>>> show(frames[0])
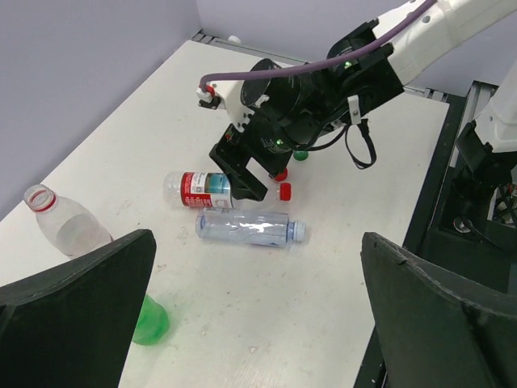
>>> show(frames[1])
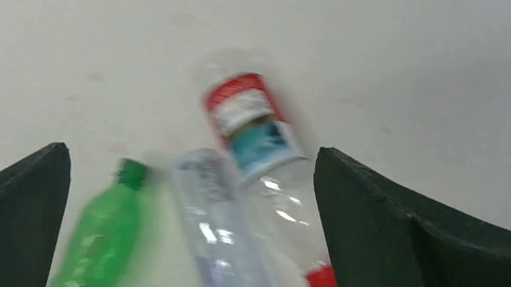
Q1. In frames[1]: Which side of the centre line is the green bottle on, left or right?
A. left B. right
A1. A

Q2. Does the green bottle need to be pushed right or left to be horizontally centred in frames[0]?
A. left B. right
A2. B

